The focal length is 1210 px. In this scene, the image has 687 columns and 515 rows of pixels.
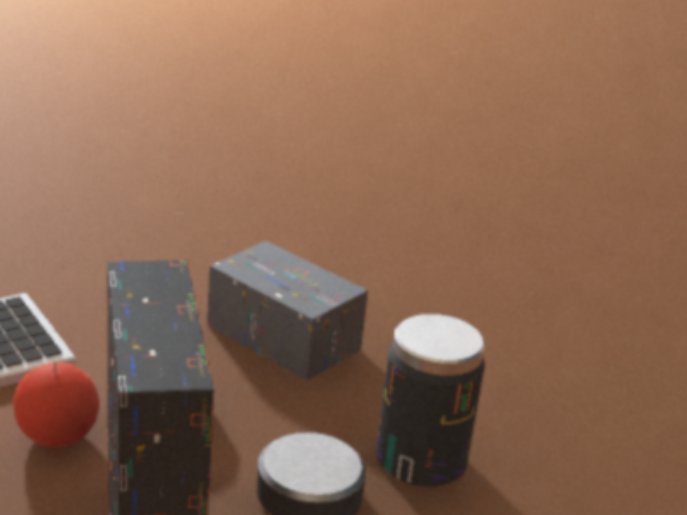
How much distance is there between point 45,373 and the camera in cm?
97.3

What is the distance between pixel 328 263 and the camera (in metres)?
1.32

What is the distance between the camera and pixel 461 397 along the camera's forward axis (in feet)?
3.14

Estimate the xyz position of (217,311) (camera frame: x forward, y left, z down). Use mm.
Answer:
(1169, 122, 53)

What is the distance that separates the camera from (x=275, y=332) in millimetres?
1123

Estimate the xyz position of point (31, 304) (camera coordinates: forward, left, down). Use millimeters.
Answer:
(1162, 305, 46)

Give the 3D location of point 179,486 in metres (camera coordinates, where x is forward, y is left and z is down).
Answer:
(0.763, 0.104, 0.146)

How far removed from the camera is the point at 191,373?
29.33 inches

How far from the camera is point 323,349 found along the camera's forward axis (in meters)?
1.12

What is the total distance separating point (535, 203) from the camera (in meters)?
1.50

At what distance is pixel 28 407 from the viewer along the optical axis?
3.146 feet

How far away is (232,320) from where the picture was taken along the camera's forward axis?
3.799 feet
